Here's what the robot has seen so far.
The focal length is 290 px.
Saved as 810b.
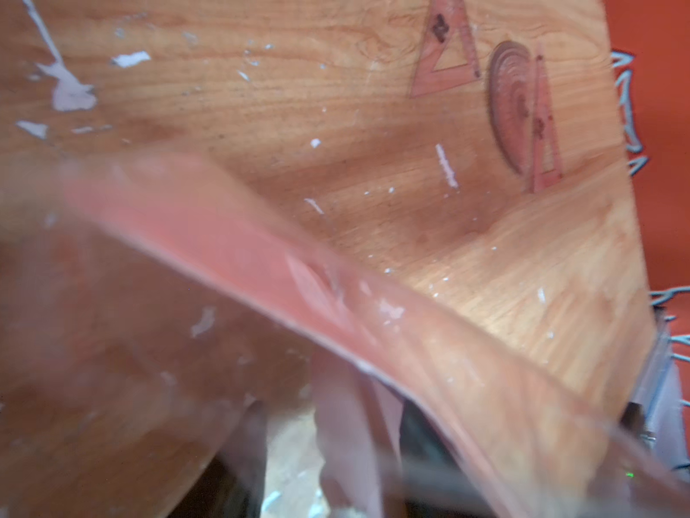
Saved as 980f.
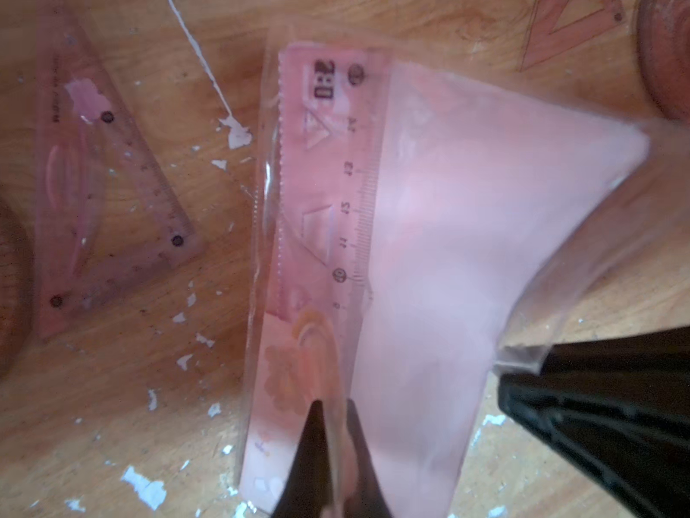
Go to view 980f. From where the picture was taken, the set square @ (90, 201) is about 10.7 cm away.
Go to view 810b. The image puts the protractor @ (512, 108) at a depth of 22.9 cm.
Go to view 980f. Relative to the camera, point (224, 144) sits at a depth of 11.9 cm.
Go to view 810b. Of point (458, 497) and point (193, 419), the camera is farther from point (193, 419).
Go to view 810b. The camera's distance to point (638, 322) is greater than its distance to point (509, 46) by 16.0 cm.
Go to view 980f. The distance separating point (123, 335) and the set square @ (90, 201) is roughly 5.0 cm.
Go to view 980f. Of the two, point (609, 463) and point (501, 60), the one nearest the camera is point (609, 463).
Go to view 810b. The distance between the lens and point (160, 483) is 9.2 cm.
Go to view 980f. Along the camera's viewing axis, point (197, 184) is 11.6 cm out.
